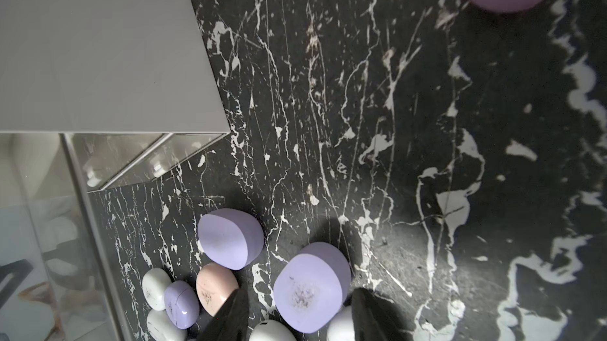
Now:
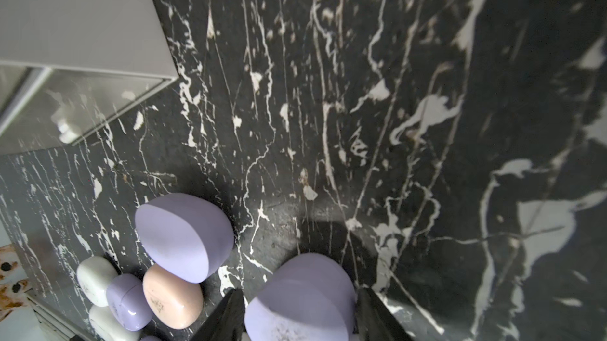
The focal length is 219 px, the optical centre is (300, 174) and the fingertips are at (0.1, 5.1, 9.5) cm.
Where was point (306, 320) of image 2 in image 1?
[315, 282]
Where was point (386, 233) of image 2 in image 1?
[364, 223]
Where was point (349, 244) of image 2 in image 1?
[342, 234]
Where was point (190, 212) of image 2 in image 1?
[236, 218]
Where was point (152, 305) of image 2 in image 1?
[202, 298]
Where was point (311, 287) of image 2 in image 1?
[319, 259]
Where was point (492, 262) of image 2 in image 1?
[430, 236]
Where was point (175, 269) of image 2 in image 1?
[223, 261]
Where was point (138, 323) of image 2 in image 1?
[187, 322]
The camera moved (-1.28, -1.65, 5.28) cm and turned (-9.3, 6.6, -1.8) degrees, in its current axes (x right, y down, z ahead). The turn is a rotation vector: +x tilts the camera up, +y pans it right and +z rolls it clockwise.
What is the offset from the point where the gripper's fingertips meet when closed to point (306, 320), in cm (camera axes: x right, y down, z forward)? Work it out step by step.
In image 1: (315, 282)
Lens distortion: small
Without the rotation = (315, 282) rotated by (9.3, -6.6, 1.8) degrees = (287, 241)
Shift in y = 241 - 320 = -79 px
Pixels from centre = 241 - 174 = 67 px
Depth = (focal length × move down - pixels from centre × move ahead) / shift = (219 × (-1.65) - 67 × 5.28) / (-79) = (-361.35 - 353.76) / (-79) = -715.11 / (-79) = 9.1 cm
Right of the camera ≈ 0.3 cm
Down from the camera ≈ 5.6 cm
Offset = (right, down, depth) - fingertips = (0.3, 5.6, 9.1) - (0.1, 5.1, 9.5) = (0.2, 0.5, -0.4) cm
Would the fingertips close on that exact spot? yes
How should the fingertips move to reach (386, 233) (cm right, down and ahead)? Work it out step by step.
In image 1: (364, 223)
Lens distortion: small
Without the rotation = (364, 223) rotated by (9.3, -6.6, 1.8) degrees = (335, 187)
Shift in x = 335 - 386 = -51 px
Pixels from centre = 335 - 300 = 35 px
Depth = (focal length × move right - pixels from centre × move ahead) / shift = (219 × (-1.28) - 35 × 5.28) / (-51) = (-280.32 - 184.8) / (-51) = -465.12 / (-51) = 9.1 cm
Right of the camera ≈ 3.6 cm
Down from the camera ≈ 2.3 cm
Offset = (right, down, depth) - fingertips = (3.6, 2.3, 9.1) - (0.1, 5.1, 9.5) = (3.5, -2.8, -0.4) cm
Would the fingertips close on that exact spot? no
